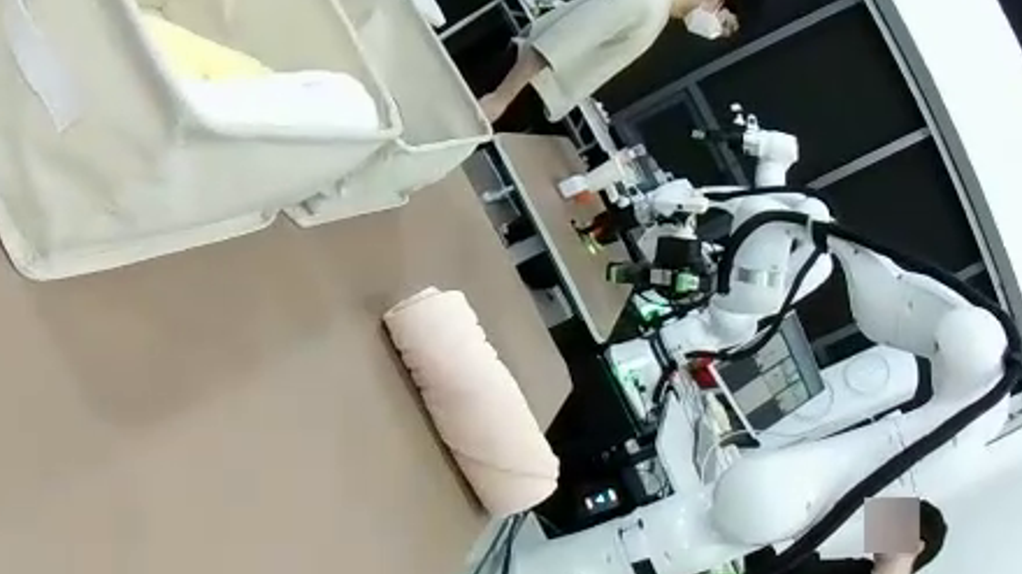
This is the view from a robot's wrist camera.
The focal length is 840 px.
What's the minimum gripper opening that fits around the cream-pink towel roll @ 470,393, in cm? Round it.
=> 8 centimetres
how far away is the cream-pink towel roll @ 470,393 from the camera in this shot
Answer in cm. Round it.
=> 73 centimetres
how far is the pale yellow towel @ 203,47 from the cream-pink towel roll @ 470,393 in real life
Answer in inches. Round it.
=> 14 inches
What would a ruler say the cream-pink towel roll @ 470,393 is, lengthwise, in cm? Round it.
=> 21 centimetres
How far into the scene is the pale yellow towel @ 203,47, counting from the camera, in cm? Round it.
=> 53 centimetres
